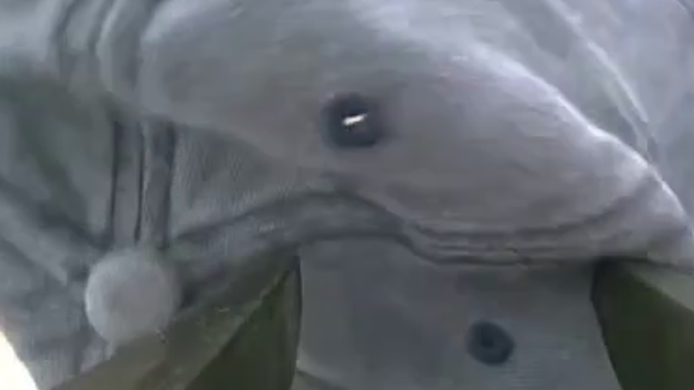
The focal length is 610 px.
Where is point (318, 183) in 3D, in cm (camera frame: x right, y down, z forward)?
(-0.4, -0.2, 9.7)

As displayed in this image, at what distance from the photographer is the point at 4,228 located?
111 mm

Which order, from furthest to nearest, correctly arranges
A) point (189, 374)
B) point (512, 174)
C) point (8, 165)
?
point (8, 165) > point (512, 174) > point (189, 374)

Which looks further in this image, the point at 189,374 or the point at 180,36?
the point at 180,36

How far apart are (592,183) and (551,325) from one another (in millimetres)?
28

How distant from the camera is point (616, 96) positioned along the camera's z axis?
97mm

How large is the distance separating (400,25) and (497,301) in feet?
0.16

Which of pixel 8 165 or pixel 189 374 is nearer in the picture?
pixel 189 374

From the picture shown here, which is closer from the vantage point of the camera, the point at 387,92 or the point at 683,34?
the point at 387,92

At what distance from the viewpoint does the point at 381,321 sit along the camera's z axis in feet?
0.35

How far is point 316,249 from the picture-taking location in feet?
0.34

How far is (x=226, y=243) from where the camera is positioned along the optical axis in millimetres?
104

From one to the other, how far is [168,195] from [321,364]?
40 mm

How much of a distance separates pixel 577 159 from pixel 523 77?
0.048ft

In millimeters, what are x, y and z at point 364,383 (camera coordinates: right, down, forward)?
(3, 33, 109)

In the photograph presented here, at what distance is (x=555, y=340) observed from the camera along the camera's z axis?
0.10 m

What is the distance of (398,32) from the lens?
8.3 cm

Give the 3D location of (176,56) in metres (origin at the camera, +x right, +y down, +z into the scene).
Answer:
(-0.025, -0.020, 0.089)

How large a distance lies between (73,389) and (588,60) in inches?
3.33

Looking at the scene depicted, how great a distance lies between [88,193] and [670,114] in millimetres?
106

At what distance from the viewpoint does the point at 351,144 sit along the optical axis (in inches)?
3.56

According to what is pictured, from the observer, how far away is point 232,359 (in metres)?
0.08

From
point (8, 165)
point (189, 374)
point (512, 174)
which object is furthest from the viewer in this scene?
point (8, 165)
